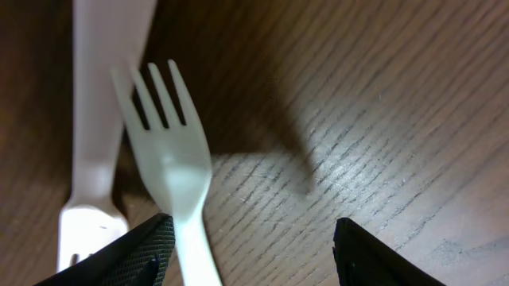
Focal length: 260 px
To push the white utensil near 172,154 off the nearer of the photo's left and right edges, which side of it do I poke, right or left?
right
Scanning this photo from top to bottom, which do you reach first, the white utensil near 172,154 or the handle near 199,270?
the white utensil
